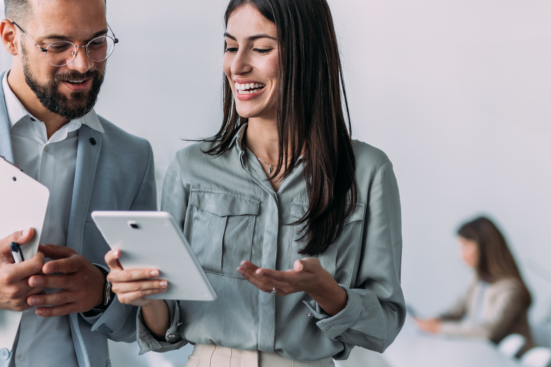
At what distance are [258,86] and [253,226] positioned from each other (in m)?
0.28

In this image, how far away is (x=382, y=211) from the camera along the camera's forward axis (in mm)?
1646

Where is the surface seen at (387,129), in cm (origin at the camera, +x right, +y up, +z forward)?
(89, 42, 641)

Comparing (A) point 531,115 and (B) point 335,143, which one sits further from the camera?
(A) point 531,115

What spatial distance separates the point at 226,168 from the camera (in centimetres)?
169

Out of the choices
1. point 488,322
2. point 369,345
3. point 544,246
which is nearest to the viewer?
point 369,345

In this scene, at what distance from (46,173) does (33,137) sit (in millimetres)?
78

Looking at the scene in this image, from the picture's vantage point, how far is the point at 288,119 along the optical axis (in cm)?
162

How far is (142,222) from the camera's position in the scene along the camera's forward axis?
4.10ft

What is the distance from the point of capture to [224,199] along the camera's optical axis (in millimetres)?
1656

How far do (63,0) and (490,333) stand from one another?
158 inches

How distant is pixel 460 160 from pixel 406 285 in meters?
1.07

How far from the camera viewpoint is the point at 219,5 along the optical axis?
6.52m

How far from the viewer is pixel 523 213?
6260mm

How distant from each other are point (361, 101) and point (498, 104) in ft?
3.49

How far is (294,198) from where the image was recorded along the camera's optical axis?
1659mm

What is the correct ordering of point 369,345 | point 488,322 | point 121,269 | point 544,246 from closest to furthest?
1. point 121,269
2. point 369,345
3. point 488,322
4. point 544,246

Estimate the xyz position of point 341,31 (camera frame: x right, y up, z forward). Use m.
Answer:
(0.50, 1.14, 6.14)

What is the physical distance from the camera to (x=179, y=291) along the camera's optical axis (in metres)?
1.38

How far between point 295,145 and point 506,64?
504 centimetres

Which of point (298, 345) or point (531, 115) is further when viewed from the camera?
point (531, 115)

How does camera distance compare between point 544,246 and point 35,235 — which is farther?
point 544,246

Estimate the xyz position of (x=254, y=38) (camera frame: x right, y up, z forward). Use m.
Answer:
(-0.04, 0.29, 1.61)
